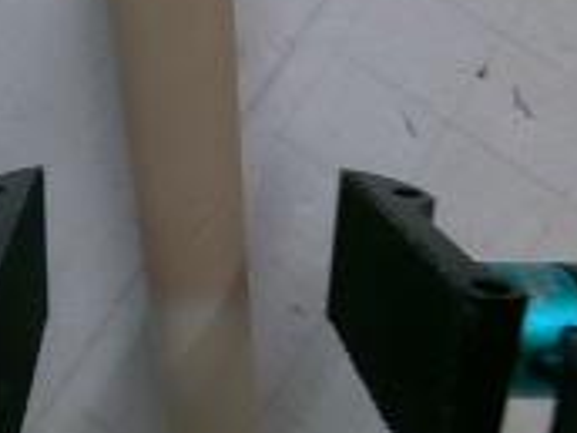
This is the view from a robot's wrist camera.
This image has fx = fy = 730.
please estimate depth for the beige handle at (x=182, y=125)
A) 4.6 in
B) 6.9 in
A
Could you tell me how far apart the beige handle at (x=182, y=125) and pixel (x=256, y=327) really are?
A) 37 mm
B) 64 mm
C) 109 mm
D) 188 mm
A
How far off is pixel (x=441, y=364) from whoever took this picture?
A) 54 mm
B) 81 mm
B
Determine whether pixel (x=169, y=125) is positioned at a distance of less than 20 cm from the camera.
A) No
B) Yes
B
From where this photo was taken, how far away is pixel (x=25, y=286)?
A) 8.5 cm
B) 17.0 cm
A
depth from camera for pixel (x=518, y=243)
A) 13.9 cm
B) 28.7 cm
A
